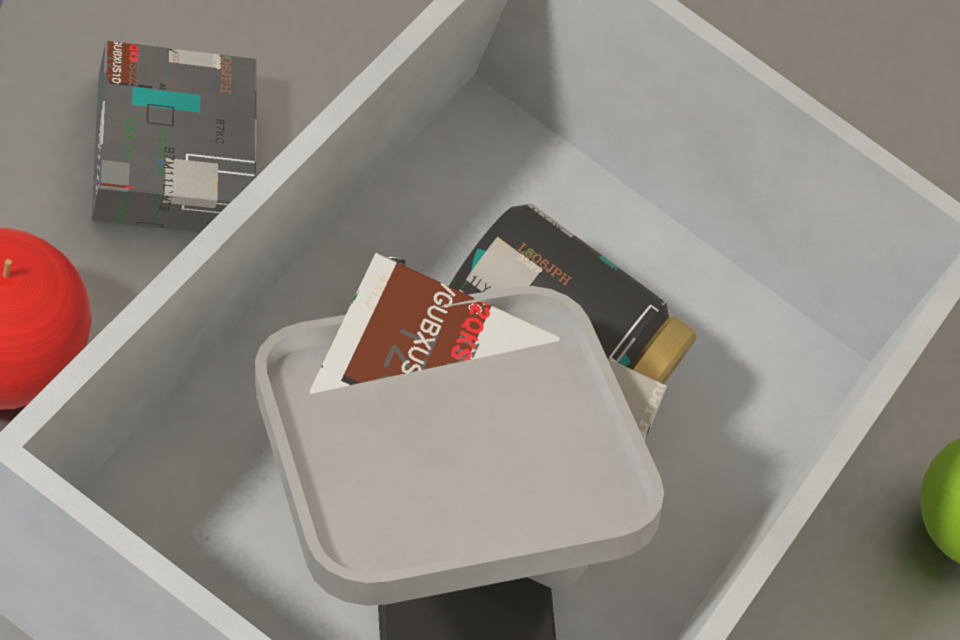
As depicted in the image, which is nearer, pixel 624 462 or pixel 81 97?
pixel 624 462

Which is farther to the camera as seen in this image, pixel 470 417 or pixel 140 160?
pixel 140 160

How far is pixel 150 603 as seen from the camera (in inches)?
33.10

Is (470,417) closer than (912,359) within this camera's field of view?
Yes

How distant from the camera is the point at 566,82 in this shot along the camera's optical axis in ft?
3.609

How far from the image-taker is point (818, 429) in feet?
3.546

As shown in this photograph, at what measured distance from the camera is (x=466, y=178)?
1.101m

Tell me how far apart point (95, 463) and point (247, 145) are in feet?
0.567

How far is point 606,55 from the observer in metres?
1.072

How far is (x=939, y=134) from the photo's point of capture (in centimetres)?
120.1

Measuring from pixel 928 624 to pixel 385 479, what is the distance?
30.1 centimetres

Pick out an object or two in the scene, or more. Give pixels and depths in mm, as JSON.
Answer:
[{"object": "box", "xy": [172, 135], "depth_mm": 1037}]

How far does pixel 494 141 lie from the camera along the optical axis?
111.7cm

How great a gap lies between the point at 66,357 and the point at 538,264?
0.685 ft

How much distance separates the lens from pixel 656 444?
41.44 inches

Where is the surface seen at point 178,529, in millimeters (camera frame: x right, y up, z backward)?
(-128, -89, -967)

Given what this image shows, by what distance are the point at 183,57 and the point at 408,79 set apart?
120 mm

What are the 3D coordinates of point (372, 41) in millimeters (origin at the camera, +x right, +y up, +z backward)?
(-53, 138, -1132)
